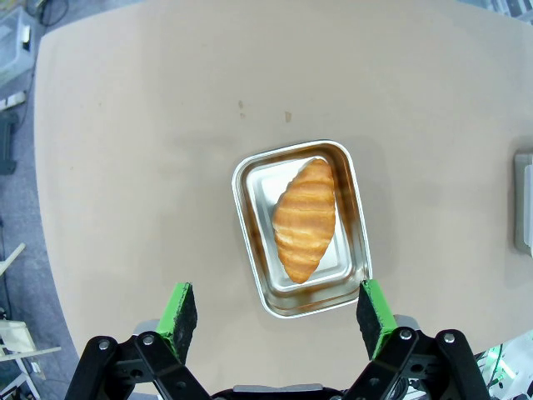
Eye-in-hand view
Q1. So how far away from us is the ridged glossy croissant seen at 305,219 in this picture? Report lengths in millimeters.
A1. Depth: 320 millimeters.

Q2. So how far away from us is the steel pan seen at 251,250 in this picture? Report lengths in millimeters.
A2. Depth: 342 millimeters.

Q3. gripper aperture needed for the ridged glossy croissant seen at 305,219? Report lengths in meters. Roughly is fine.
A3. 0.07 meters, roughly.

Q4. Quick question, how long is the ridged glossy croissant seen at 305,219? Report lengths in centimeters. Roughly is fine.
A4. Approximately 13 centimeters.

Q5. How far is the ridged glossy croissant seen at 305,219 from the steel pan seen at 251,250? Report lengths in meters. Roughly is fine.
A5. That's roughly 0.07 meters.

